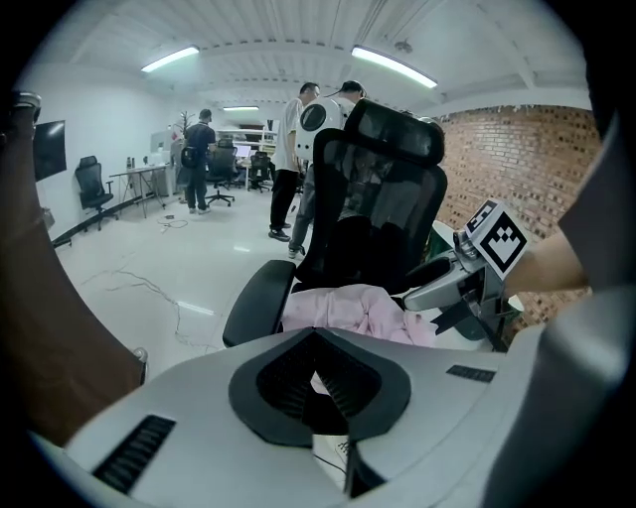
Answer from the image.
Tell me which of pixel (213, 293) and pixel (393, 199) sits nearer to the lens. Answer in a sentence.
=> Weighing pixel (213, 293) against pixel (393, 199) for camera distance, the nearer is pixel (393, 199).
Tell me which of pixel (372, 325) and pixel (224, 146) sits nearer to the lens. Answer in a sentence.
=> Weighing pixel (372, 325) against pixel (224, 146) for camera distance, the nearer is pixel (372, 325).
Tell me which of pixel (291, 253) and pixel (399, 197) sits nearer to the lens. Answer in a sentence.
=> Weighing pixel (291, 253) against pixel (399, 197) for camera distance, the nearer is pixel (399, 197).
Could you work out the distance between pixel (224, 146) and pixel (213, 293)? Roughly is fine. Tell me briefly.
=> Straight-line distance, pixel (224, 146) to pixel (213, 293): 290 cm.
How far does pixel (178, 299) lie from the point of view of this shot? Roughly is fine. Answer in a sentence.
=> Pixel (178, 299) lies at roughly 82 cm from the camera.
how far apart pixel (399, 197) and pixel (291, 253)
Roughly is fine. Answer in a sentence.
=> A string stretched from pixel (399, 197) to pixel (291, 253) would measure 126 cm.
